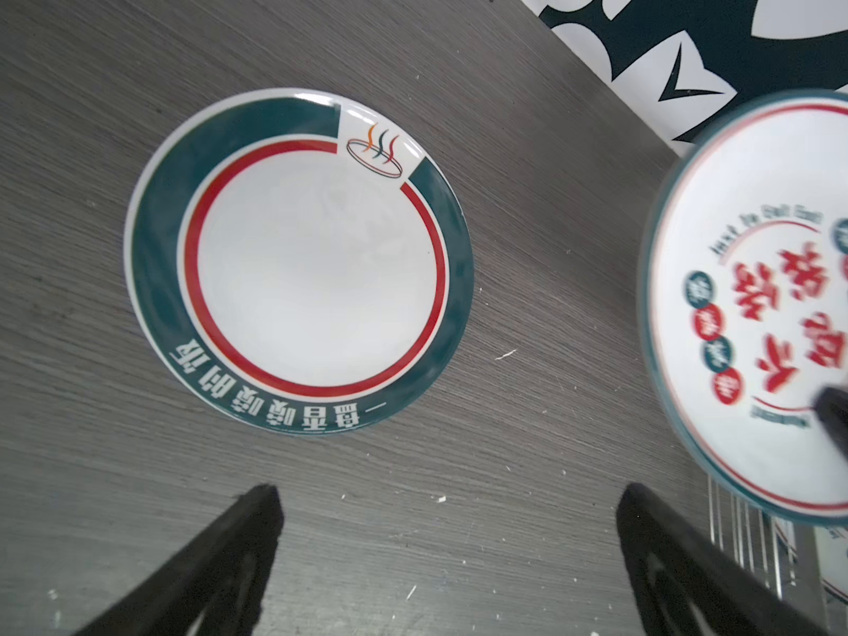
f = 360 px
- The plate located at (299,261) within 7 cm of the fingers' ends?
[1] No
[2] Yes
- 1
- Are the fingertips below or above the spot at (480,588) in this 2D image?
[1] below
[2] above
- 2
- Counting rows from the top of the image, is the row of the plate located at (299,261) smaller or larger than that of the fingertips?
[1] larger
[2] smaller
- 2
